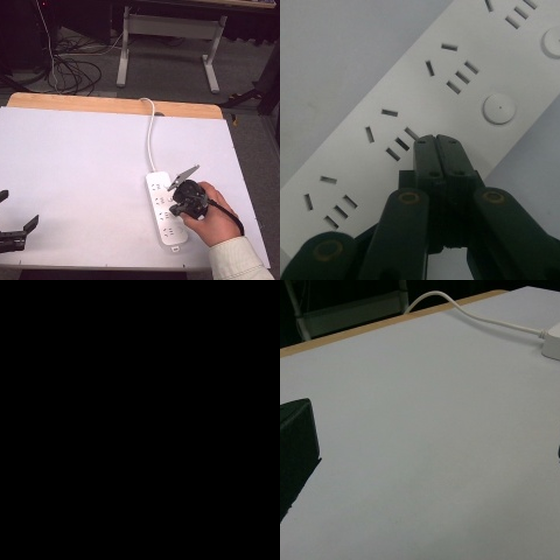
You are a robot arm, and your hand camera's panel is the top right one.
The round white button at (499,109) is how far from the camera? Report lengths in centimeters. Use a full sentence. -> The estimated depth of the round white button at (499,109) from the camera is 11.6 centimeters.
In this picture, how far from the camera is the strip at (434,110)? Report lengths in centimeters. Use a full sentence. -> Relative to the camera, the strip at (434,110) sits at a depth of 11.8 centimeters.
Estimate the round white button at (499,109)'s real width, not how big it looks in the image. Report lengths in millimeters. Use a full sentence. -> Measured across, the round white button at (499,109) comes to 14 millimeters.
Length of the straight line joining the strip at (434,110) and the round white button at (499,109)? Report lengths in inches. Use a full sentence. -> From the strip at (434,110) to the round white button at (499,109) it is 1.2 inches.
